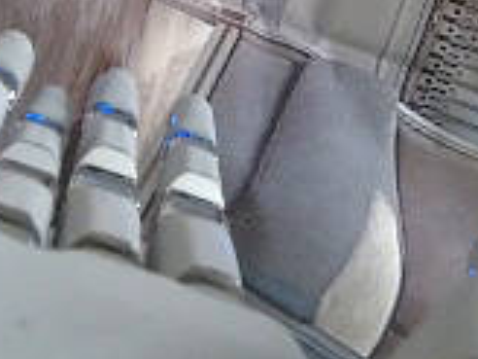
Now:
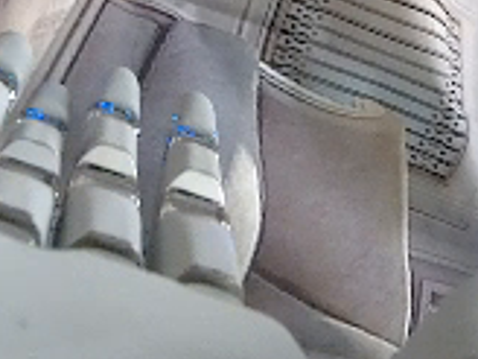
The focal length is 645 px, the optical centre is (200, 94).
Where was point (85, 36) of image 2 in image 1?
[219, 74]
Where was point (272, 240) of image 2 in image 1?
[414, 298]
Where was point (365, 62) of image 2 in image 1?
out of view
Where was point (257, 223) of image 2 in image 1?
[397, 278]
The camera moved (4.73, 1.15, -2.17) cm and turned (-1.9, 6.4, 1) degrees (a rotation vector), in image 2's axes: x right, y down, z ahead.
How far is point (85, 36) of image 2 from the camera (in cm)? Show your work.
Same point in image 1: (219, 74)
Lens distortion: small
With the camera's turn undone = (219, 74) rotated by (1.9, -6.4, -1) degrees = (146, 53)
Parallax in x = 146 - 85 = 61 px
Pixels from centre = 146 - 200 = -54 px
Depth = (focal length * move right - pixels from centre * move ahead) / parallax = (645 * 4.73 - (-54) * (-2.17)) / 61 = (3050.85 - 117.18) / 61 = 2933.67 / 61 = 48.1 cm
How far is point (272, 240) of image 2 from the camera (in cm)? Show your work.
Same point in image 1: (414, 298)
Lens distortion: small, but non-square pixels can throw off triangulation
Estimated depth: about 52.3 cm
